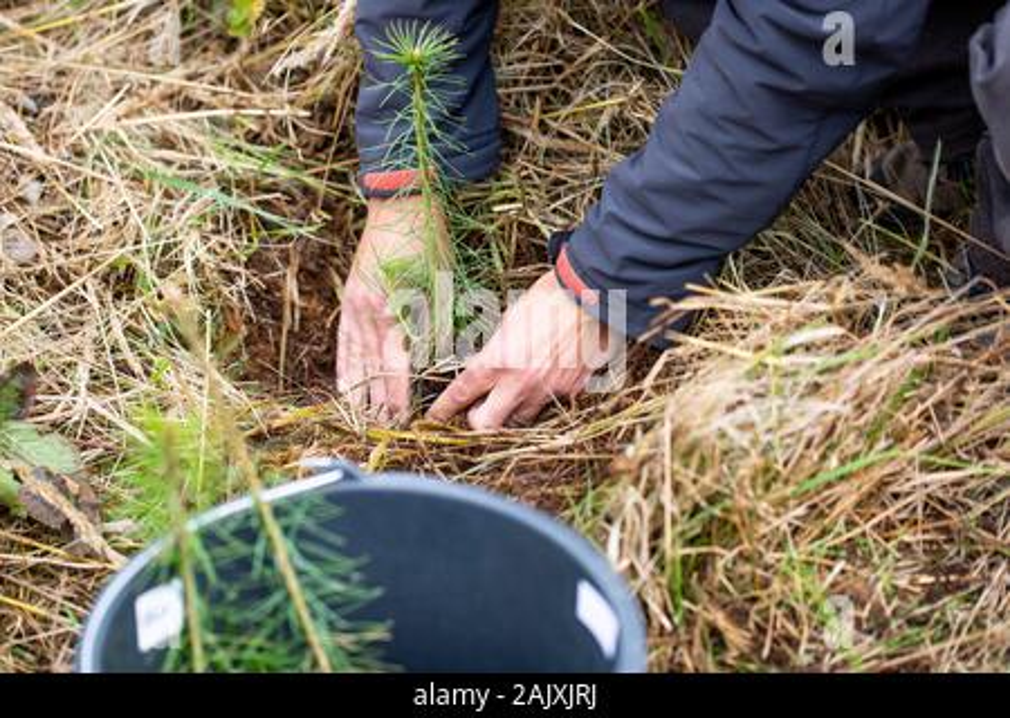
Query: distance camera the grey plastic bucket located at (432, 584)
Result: ~1.163 metres
